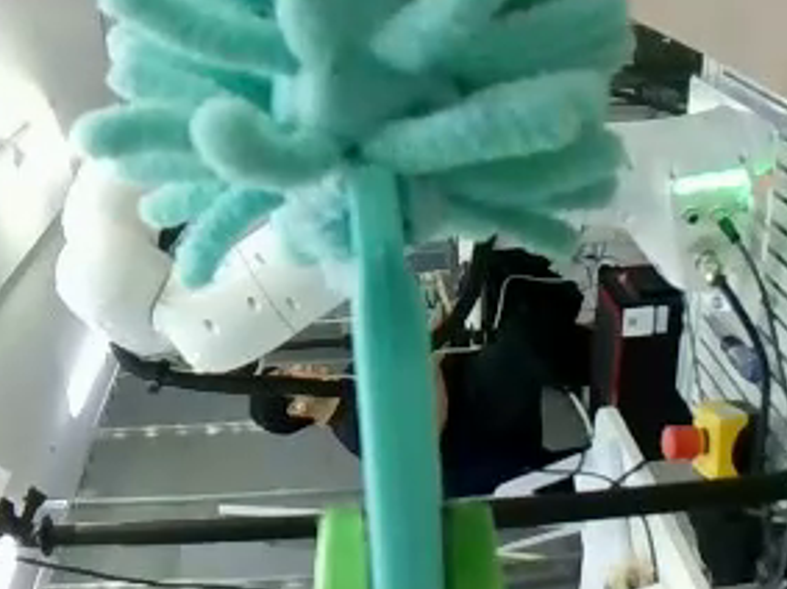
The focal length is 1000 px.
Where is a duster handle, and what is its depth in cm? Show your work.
Pixel: (393, 415)
Edge pixels: (369, 543), (443, 538)
Apparent size = √((443 - 369)² + (543 - 538)²) = 74 px
Actual size ≈ 1.0 cm
Distance from the camera = focal length × actual size / apparent size = 1000 × 1.0 / 74 = 13.5 cm
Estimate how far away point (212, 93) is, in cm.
14.8
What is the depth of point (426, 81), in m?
0.14
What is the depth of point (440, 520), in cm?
14.3
